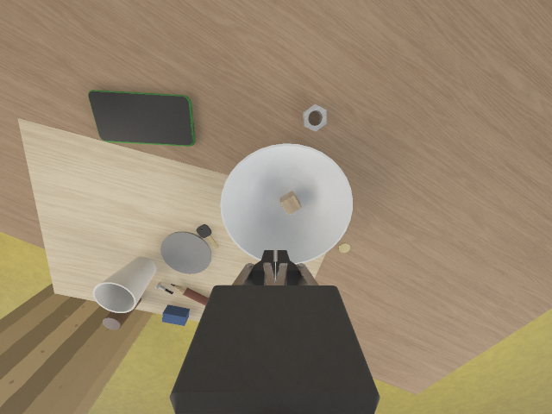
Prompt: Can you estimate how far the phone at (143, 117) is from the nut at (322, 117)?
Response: 10.5 in

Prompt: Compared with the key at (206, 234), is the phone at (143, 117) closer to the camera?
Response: Yep

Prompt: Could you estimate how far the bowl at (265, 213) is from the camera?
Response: 14.2 in

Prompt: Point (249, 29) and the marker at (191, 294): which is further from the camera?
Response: The marker at (191, 294)

